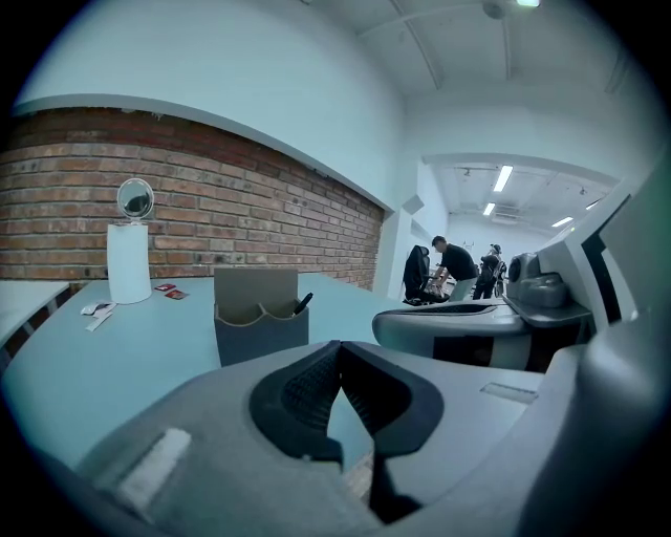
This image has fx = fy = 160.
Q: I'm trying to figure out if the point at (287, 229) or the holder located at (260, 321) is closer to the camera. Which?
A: the holder located at (260, 321)
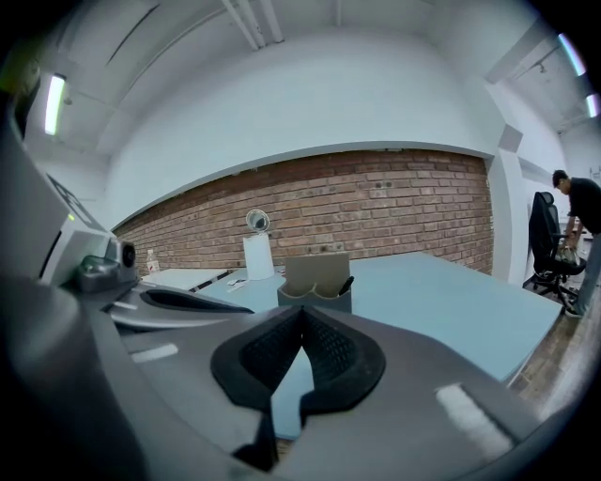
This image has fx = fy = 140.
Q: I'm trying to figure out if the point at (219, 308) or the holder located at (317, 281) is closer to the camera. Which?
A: the point at (219, 308)
